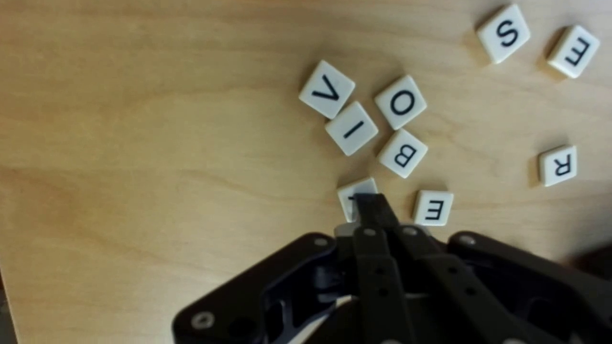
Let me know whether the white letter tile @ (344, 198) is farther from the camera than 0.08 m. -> Yes
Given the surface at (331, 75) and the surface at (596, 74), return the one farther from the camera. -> The surface at (596, 74)
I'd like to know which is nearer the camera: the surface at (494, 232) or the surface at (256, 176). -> The surface at (256, 176)
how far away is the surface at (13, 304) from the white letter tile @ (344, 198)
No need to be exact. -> 0.16 m
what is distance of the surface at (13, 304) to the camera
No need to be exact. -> 0.16 m
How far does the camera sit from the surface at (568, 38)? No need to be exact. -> 0.16 m
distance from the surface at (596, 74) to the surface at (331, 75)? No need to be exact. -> 0.14 m
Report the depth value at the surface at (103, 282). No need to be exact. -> 0.17 m
